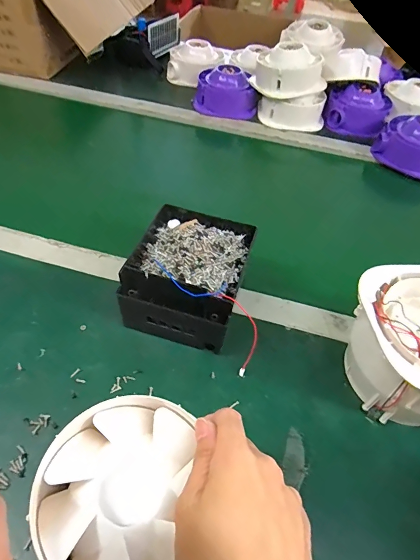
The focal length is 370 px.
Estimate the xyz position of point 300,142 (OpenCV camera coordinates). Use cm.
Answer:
(18.1, -27.4, 73.1)

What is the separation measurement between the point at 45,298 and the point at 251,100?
0.60 m

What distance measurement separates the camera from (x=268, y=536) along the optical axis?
0.590 ft

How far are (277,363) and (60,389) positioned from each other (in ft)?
0.73

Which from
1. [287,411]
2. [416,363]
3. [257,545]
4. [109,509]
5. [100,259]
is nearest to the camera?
[257,545]

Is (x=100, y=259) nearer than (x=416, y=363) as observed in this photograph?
No

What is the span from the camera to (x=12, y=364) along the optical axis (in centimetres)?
37.2

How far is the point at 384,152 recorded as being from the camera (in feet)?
2.30

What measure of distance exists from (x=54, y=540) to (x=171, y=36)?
1.04m

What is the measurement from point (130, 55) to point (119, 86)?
0.252 ft

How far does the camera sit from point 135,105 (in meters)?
0.81

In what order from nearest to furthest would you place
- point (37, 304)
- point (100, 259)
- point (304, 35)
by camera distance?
point (37, 304)
point (100, 259)
point (304, 35)

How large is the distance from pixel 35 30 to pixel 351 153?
68.8 centimetres

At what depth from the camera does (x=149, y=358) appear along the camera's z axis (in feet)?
1.27

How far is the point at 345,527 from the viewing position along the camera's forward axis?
31.2 centimetres

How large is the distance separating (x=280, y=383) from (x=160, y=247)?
19.6cm

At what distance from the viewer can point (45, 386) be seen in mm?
356

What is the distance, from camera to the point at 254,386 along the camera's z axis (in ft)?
1.22

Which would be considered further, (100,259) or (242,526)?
(100,259)

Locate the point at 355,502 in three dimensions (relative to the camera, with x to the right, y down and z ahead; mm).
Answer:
(129, 198, 325)

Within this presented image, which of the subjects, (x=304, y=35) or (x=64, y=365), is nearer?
(x=64, y=365)

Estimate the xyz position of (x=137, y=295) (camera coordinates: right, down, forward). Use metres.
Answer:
(-0.074, 0.016, 0.373)

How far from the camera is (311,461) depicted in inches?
13.26
